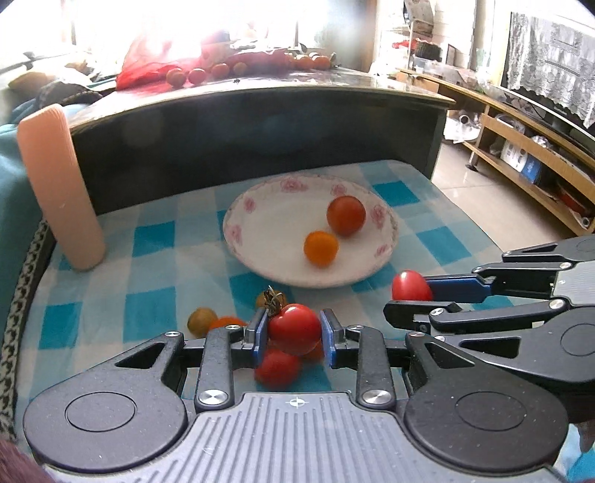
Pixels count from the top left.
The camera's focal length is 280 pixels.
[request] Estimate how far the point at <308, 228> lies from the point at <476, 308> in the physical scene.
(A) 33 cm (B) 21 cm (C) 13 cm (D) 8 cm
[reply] (B) 21 cm
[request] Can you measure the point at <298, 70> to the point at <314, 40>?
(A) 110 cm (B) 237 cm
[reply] (B) 237 cm
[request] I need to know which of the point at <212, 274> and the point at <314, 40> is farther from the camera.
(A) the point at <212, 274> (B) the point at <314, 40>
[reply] (B) the point at <314, 40>
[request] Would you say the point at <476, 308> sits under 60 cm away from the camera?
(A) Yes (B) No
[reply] (A) Yes
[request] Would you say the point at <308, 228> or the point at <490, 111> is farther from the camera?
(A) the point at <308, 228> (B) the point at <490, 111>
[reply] (B) the point at <490, 111>
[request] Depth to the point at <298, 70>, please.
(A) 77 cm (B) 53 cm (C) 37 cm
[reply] (B) 53 cm
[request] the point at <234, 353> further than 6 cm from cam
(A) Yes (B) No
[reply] (A) Yes
